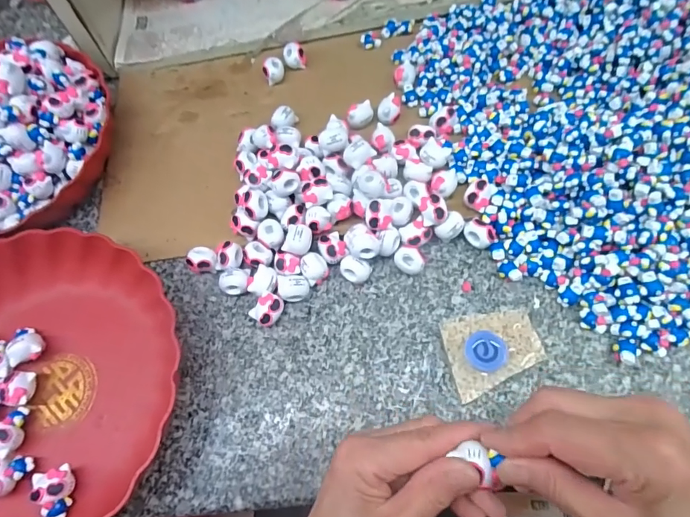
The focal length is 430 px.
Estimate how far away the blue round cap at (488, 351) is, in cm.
32.8
